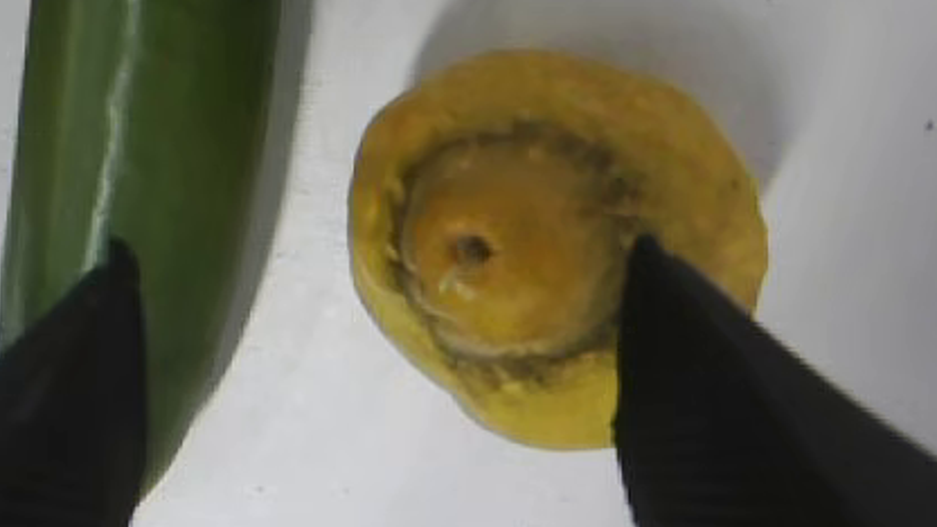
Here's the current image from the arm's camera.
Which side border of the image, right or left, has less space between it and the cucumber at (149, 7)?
left

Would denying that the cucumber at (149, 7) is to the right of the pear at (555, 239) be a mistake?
no

